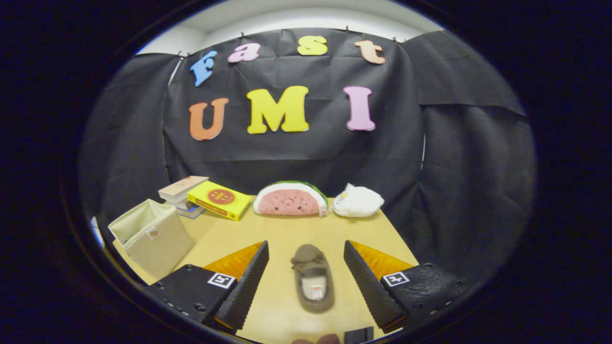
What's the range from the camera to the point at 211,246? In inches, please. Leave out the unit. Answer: 14.2
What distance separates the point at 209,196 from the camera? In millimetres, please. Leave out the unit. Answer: 567
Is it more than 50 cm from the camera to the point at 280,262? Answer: No.
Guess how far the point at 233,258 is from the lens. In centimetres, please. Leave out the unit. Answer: 9.5
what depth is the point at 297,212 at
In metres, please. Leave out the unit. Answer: 0.590
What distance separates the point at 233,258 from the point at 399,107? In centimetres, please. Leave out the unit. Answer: 103.0
